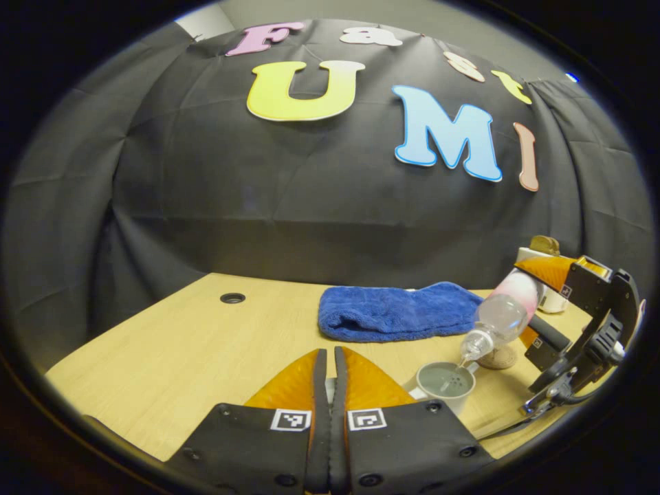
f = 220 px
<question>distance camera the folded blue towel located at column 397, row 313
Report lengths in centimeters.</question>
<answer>37.3 cm</answer>
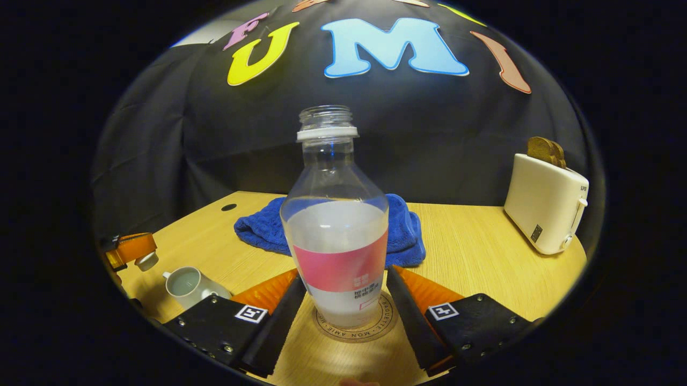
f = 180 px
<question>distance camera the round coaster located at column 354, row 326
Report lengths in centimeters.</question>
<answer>10.8 cm</answer>
